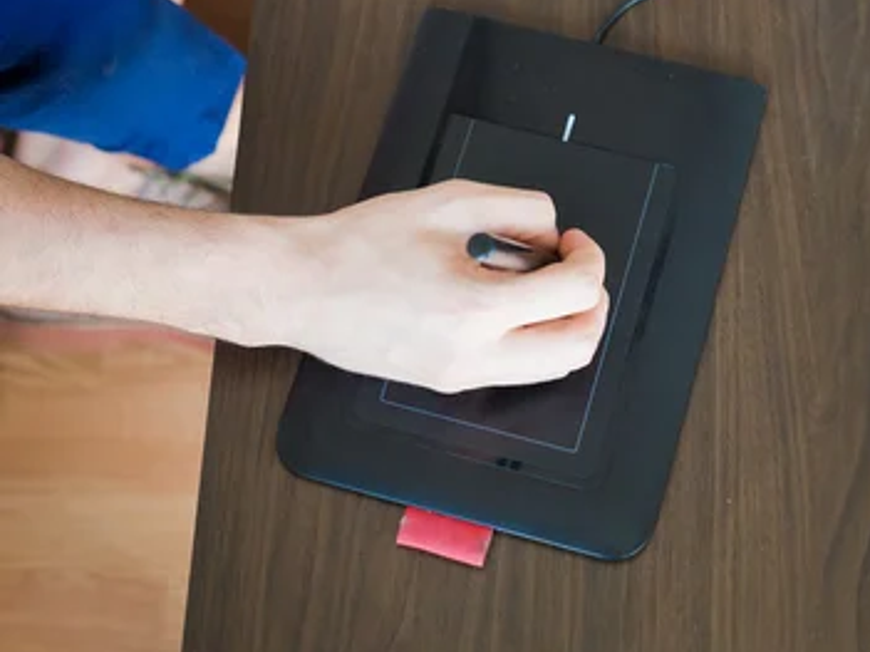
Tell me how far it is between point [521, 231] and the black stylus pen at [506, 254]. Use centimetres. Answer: 2.0 centimetres.
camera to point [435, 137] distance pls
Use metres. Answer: 1.291 metres.
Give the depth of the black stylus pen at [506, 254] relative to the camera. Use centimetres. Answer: 123.6 centimetres.
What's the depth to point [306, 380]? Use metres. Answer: 1.239 metres.
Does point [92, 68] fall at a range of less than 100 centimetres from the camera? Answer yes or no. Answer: No.
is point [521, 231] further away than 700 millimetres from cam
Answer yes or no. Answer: Yes.
